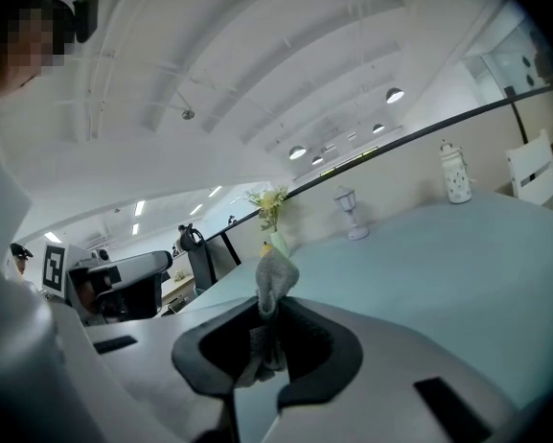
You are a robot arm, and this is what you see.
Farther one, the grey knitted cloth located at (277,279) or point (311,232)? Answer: point (311,232)
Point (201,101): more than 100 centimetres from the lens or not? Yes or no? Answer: yes
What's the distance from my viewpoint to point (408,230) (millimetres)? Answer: 331 millimetres
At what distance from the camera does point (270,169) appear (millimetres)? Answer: 4962 millimetres
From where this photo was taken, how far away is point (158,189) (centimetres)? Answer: 200.7 centimetres
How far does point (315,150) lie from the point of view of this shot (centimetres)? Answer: 546.6 centimetres
